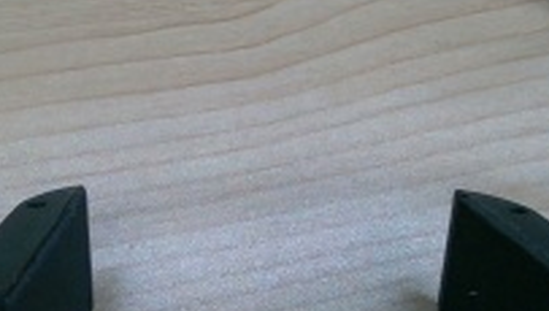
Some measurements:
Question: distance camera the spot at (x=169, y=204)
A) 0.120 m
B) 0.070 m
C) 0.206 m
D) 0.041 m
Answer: A

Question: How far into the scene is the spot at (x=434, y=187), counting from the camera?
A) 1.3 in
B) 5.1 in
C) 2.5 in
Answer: B

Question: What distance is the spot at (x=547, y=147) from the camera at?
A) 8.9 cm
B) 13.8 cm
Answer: B

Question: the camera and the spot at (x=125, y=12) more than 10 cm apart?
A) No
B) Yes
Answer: B

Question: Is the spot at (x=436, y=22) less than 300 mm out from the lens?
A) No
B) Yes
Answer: B

